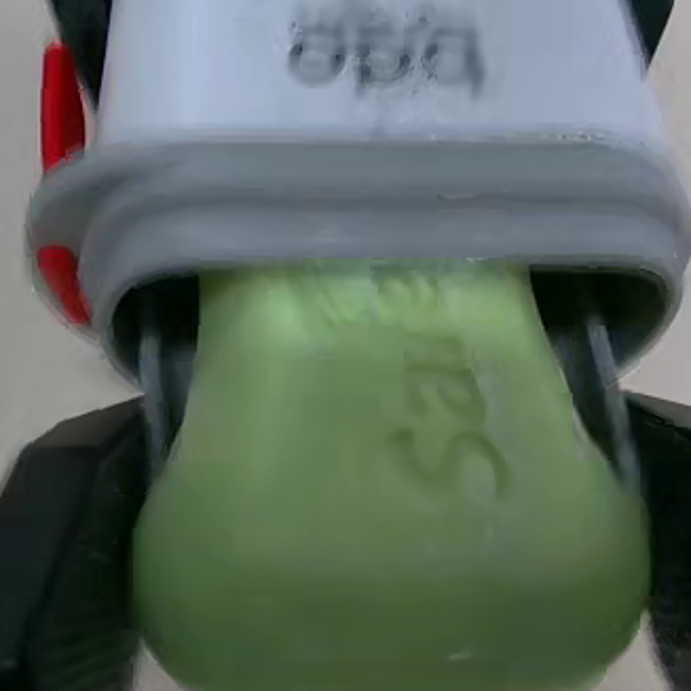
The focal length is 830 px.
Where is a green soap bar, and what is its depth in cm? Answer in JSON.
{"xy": [389, 539], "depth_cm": 6.9}
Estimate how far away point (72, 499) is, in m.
0.072
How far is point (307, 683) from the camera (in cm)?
7.0
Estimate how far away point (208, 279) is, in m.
0.081
